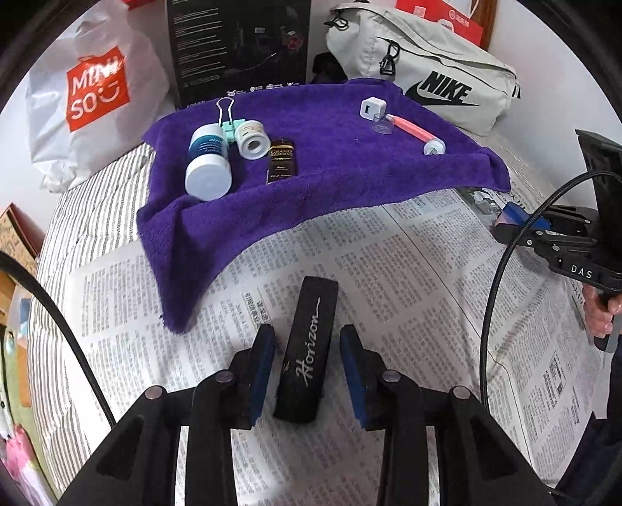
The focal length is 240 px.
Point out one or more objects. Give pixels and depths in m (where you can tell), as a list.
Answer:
- newspaper (388, 249): 0.160 m
- pink-and-grey stick (408, 129): 0.246 m
- black headset box (241, 46)
- Miniso bag (97, 93)
- Nike bag (427, 74)
- white charger cube (373, 109): 0.250 m

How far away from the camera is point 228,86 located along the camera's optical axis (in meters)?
0.270

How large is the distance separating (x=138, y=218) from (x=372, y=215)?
0.160m

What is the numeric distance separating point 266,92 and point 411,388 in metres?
0.327

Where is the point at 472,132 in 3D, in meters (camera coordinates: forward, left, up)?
(0.317, -0.316, 0.263)

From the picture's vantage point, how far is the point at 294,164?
0.610 feet

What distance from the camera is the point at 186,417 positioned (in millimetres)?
61

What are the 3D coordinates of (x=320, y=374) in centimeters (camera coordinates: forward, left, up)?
(10.6, -0.6, -5.0)

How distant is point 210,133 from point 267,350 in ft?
0.587

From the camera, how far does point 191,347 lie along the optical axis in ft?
0.390

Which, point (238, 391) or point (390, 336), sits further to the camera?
point (390, 336)

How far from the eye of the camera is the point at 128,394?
3.81 inches

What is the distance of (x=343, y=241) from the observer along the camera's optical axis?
161 millimetres

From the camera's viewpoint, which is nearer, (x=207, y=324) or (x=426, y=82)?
(x=207, y=324)

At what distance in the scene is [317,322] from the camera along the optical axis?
120 mm

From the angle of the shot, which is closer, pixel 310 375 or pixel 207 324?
pixel 310 375

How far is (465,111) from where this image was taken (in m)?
0.279

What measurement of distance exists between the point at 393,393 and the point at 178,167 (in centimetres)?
21.2
